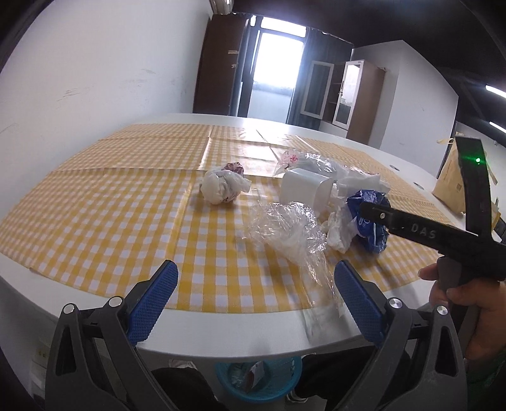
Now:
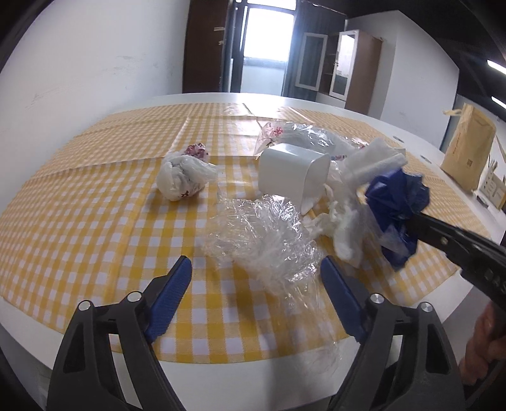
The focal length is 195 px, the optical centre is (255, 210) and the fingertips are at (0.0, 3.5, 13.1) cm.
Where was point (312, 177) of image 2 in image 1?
[319, 194]
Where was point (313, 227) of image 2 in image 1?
[320, 228]
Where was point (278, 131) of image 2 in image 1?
[293, 158]
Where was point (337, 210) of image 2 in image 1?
[336, 218]
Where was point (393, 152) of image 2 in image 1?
[379, 181]
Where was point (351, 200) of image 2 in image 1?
[346, 211]
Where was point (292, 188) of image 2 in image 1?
[306, 200]
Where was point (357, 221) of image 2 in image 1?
[351, 225]
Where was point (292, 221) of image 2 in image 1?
[310, 216]
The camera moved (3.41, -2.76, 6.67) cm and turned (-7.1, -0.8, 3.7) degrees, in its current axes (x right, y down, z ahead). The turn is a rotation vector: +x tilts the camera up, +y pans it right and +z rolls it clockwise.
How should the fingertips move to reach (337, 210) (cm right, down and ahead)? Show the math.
In image 1: (336, 218)
Lens distortion: small
Without the rotation = (336, 218) rotated by (7.1, 0.8, -3.7) degrees = (339, 188)
Shift in y = 188 - 210 = -22 px
Pixels from centre = 188 - 210 = -22 px
Depth = (focal length * move down - pixels from centre * move ahead) / shift = (195 * (-2.76) - (-22) * 6.67) / (-22) = (-538.2 - (-146.74)) / (-22) = -391.46 / (-22) = 17.8 cm
Right of the camera ~ 8.0 cm
Down from the camera ~ 0.1 cm
From the fingertips = (right, down, depth) - fingertips = (8.0, 0.1, 17.8) - (0.0, 3.5, 13.1) = (8.0, -3.4, 4.7) cm
Between the fingers? no
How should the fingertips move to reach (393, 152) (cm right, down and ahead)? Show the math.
In image 1: (379, 181)
Lens distortion: too large to triangulate
Depth by eye ~ 15.9 cm
Right of the camera ~ 14.4 cm
Down from the camera ~ -6.0 cm
From the fingertips = (right, down, depth) - fingertips = (14.4, -6.0, 15.9) - (0.0, 3.5, 13.1) = (14.4, -9.5, 2.8) cm
Between the fingers? no
